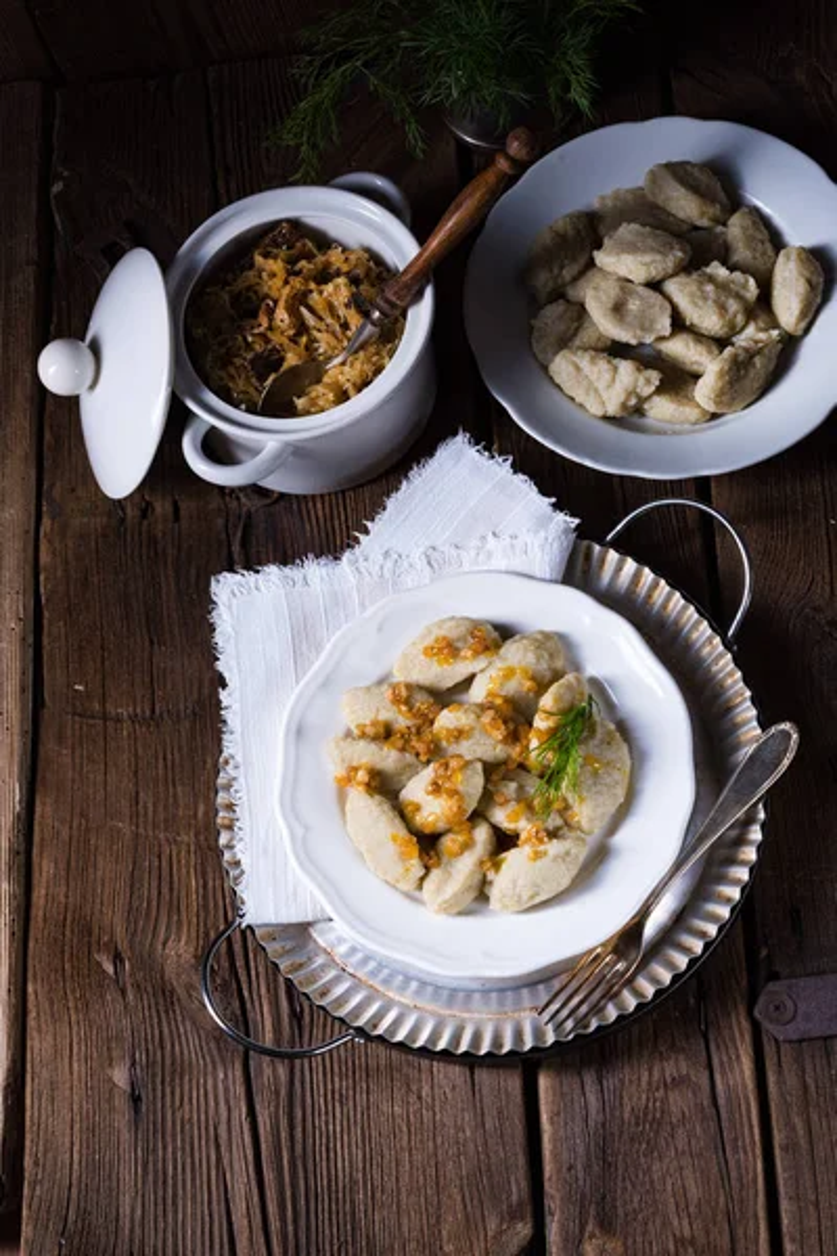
Before the grasp: does the white ceramic plate at (607, 857) fit within a 0.3 meters grip aperture?
Answer: yep
From this vantage point, how far off is the fork at (630, 936)? I need it in meters. No need to be exact.
Answer: 1.4 meters
Ignore everything else; how wide is the metal tray at (670, 926)? I need it in meters. No need to be exact.
Answer: 0.3 meters
Length of the fork at (630, 936)? I need it in meters. No need to be exact.
Answer: 0.2 meters
